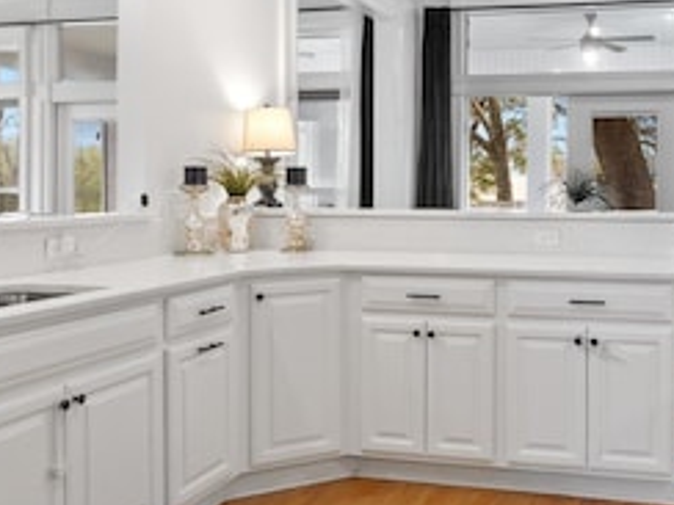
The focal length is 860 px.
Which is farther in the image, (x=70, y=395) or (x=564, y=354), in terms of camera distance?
(x=564, y=354)

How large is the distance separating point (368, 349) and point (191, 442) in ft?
2.57

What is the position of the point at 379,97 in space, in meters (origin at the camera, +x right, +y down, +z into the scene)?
(0.38, -1.29, 7.08)

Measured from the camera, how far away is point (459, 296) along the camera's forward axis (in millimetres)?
3347

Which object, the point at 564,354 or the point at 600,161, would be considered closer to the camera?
the point at 564,354

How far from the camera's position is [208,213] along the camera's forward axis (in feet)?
13.4

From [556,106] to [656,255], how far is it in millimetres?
3800

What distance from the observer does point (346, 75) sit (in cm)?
700

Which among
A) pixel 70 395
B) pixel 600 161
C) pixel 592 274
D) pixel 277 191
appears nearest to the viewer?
pixel 70 395

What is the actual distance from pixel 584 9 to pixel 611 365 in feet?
14.8

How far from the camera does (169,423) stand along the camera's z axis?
3.01 meters

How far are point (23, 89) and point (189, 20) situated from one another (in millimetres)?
4202

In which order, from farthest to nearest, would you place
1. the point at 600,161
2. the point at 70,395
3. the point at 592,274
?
the point at 600,161 → the point at 592,274 → the point at 70,395

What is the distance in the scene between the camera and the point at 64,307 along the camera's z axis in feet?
8.21

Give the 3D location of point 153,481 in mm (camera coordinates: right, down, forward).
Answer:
(-556, 721, 2934)

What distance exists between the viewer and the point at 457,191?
733cm

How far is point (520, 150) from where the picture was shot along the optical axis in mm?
7207

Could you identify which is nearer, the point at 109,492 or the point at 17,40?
the point at 109,492

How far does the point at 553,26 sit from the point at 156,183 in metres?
4.31

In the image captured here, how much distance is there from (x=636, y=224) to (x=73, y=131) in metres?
5.57

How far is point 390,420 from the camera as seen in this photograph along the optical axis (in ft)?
11.5

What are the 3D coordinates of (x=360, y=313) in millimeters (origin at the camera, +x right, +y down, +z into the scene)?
(114, 242, 3540)

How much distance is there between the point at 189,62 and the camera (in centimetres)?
412
